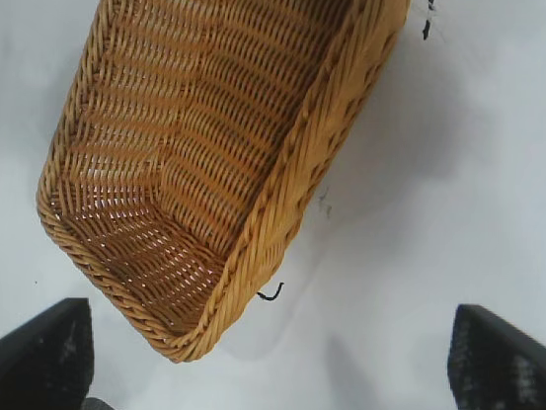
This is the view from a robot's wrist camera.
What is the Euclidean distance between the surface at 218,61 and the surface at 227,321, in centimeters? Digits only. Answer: 18.5
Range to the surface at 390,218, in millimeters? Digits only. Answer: 306
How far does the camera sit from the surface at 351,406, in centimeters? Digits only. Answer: 32.8
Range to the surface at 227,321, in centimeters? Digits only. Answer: 28.9
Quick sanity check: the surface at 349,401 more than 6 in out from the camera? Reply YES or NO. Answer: YES
